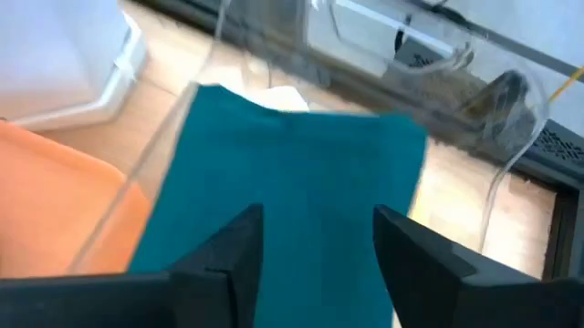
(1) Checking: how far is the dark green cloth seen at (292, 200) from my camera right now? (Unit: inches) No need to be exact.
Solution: 7 in
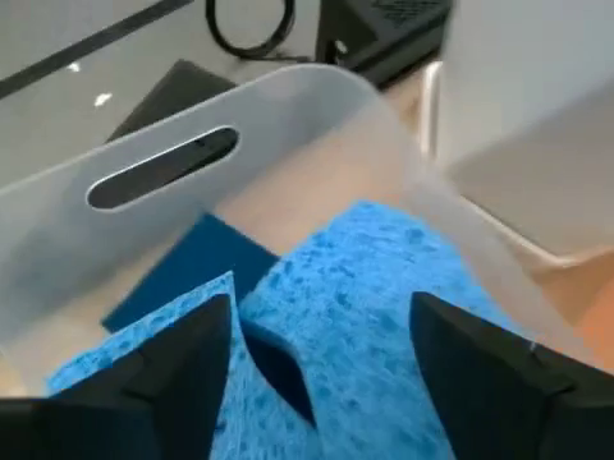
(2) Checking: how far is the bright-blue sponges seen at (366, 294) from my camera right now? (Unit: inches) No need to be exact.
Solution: 5 in
